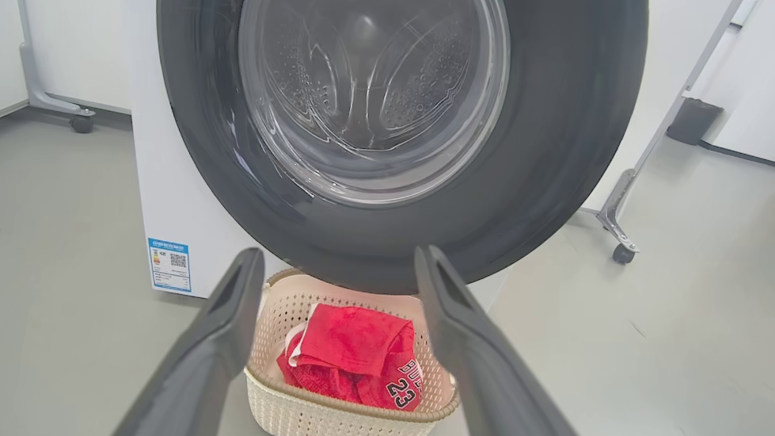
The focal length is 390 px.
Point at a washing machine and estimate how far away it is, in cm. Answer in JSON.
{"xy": [386, 57], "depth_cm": 47.0}
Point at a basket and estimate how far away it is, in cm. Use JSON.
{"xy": [330, 424], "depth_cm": 43.3}
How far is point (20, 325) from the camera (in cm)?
51.2
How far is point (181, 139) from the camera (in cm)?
49.2
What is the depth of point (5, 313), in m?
0.519
